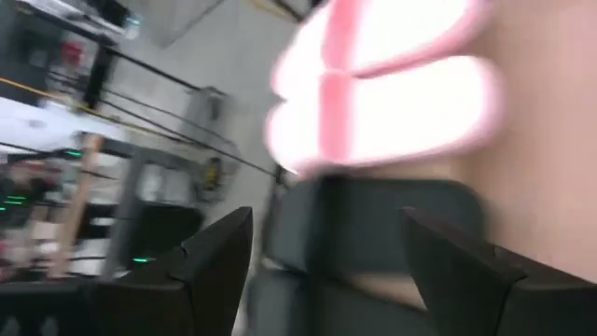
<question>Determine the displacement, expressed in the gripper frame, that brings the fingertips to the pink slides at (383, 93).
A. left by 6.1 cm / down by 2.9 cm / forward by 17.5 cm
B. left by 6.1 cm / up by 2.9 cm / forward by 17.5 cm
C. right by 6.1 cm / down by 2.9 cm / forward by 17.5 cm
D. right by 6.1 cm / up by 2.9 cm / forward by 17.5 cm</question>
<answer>D</answer>
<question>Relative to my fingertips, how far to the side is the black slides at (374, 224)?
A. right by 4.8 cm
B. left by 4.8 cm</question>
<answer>A</answer>
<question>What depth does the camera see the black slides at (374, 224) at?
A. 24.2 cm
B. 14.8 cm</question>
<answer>A</answer>
